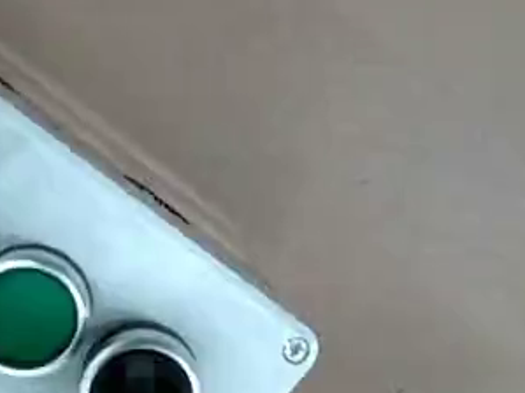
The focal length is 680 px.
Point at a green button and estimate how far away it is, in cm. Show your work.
Position in the image: (25, 311)
Edges: (23, 269), (23, 369)
Span in pixels = 369 - 269 = 100 px
Physical span ≈ 2.3 cm
Distance = focal length * physical span / span in pixels = 680 * 2.3 / 100 = 15.6 cm
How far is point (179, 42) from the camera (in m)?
0.226
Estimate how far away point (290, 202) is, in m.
0.237
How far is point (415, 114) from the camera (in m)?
0.236
